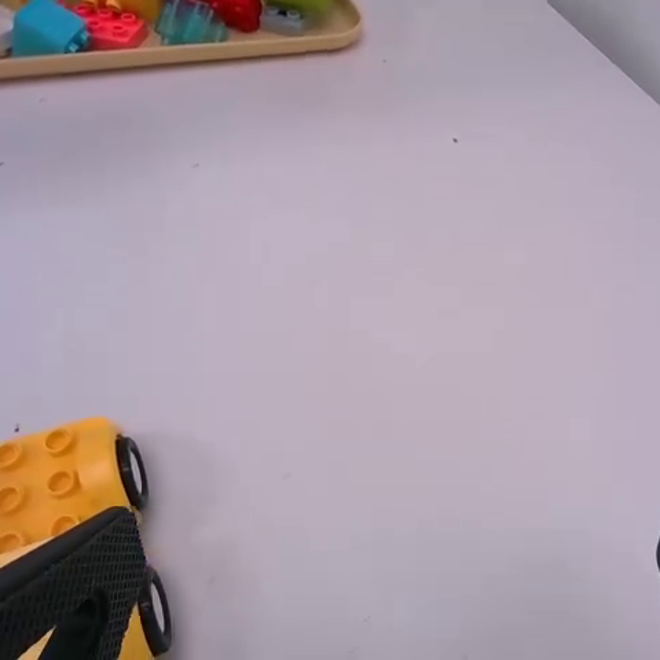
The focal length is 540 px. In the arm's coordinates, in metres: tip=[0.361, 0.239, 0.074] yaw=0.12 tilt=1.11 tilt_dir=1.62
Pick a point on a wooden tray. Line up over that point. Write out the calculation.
Wooden tray: at (340, 30)
Where the gripper would land: (361, 634)
Error right in the image ≈ -0.031 m
Error up in the image ≈ 0.407 m
Image right, in the arm's axes = (cos(yaw), sin(yaw)) = (cos(0.12), sin(0.12)) = (0.993, 0.120)
Image up, in the arm's axes = (-sin(yaw), cos(yaw)) = (-0.120, 0.993)
Move = error right × image right + error up × image up = -0.031 × (0.993, 0.120) + 0.407 × (-0.120, 0.993) = (-0.080, 0.400) m
Target = tip + move = (0.361, 0.239) + (-0.080, 0.400) = (0.281, 0.639) m
Distance to move = √((-0.080)² + 0.400²) = 0.408 m
Lined up to begin with (within 0.02 m)? 0.408 ≥ 0.02, so no
